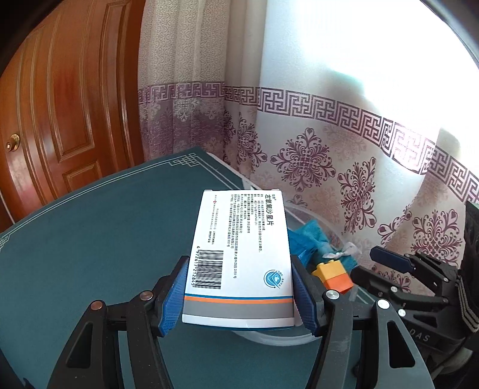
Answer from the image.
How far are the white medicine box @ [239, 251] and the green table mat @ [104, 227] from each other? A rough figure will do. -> 29 centimetres or so.
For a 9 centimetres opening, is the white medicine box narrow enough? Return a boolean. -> true
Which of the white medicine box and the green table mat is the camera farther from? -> I think the green table mat.
